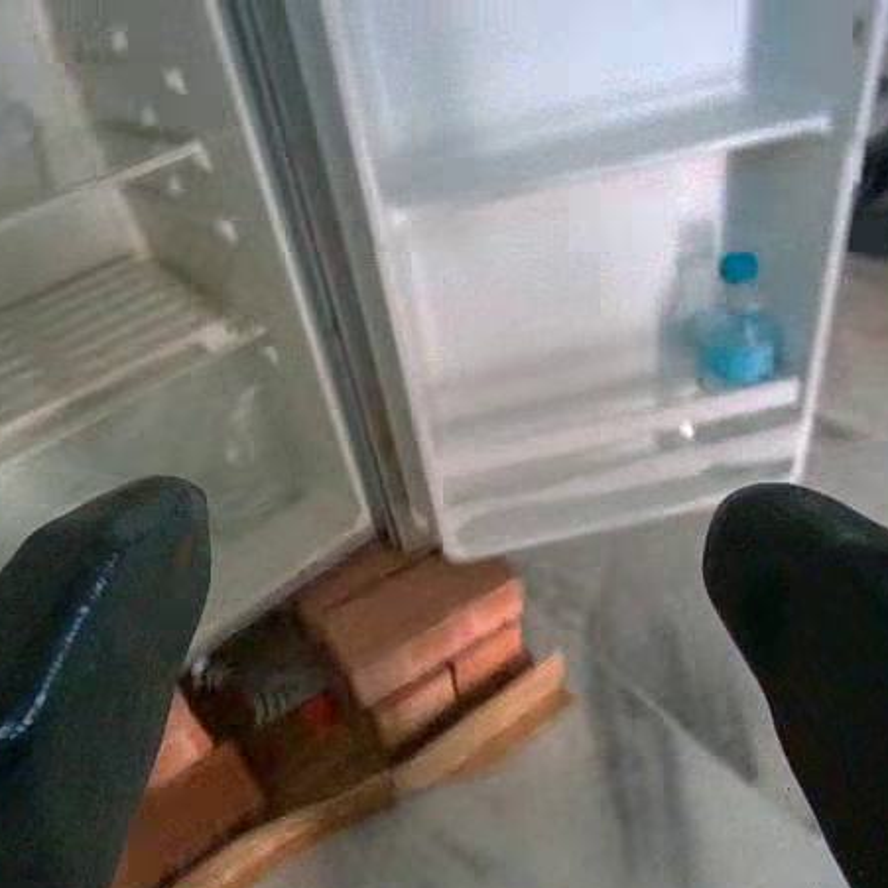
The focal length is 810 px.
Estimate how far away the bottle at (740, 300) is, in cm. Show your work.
Physical span ≈ 11.1 cm
Edges: (740, 253), (740, 386)
Apparent span = 386 − 253 = 133 px
Distance = focal length × physical span / apparent span = 810 × 11.1 / 133 = 67.6 cm
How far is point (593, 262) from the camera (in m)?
0.666
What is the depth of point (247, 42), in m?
0.541
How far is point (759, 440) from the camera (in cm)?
70.2
